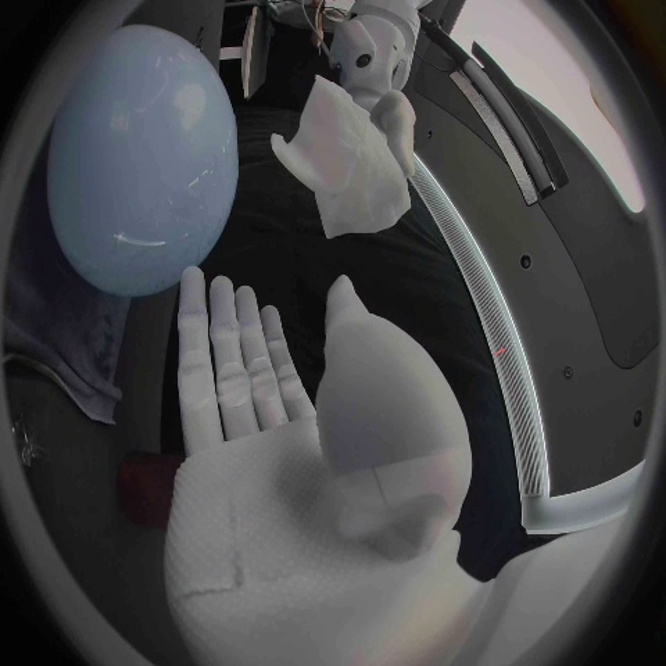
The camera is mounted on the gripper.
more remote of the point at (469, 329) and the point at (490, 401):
the point at (469, 329)
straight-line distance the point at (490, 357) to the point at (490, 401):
26.4 centimeters
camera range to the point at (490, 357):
98.1 centimeters
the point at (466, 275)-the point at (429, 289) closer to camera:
the point at (429, 289)
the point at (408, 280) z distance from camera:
95.1 centimeters
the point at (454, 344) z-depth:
90.8 centimeters
